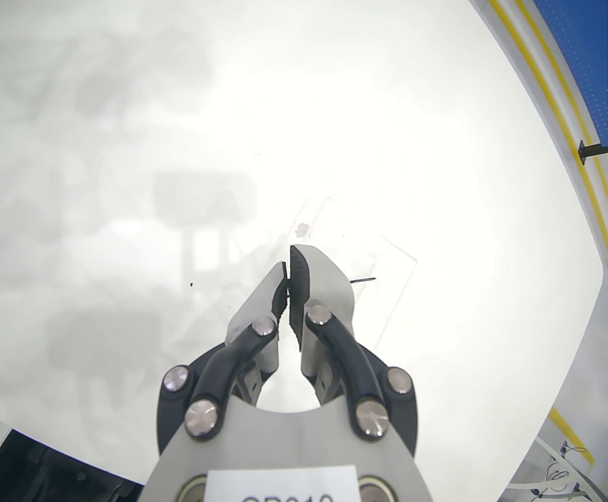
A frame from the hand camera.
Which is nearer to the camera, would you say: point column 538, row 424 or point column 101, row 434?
point column 101, row 434

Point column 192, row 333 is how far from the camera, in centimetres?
17.7

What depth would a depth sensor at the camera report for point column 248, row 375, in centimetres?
7.6

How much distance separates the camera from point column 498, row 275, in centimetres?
29.3

